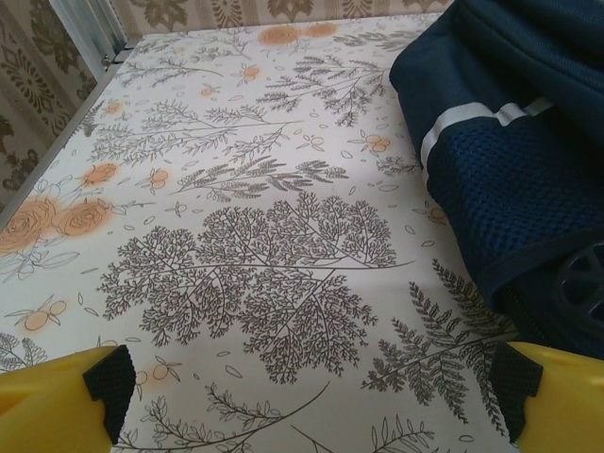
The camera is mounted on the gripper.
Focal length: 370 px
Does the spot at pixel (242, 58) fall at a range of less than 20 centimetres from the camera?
no
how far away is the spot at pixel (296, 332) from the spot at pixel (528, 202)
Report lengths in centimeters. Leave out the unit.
10.8
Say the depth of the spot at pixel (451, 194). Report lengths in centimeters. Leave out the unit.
15.5
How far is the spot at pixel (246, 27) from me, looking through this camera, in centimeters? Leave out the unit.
37.0
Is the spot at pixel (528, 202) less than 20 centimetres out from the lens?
yes
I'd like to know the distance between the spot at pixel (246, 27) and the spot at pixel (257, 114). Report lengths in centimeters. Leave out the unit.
15.2
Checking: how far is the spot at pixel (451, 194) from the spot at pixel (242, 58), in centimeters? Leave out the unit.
25.3
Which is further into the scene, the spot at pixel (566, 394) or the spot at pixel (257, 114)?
spot at pixel (257, 114)
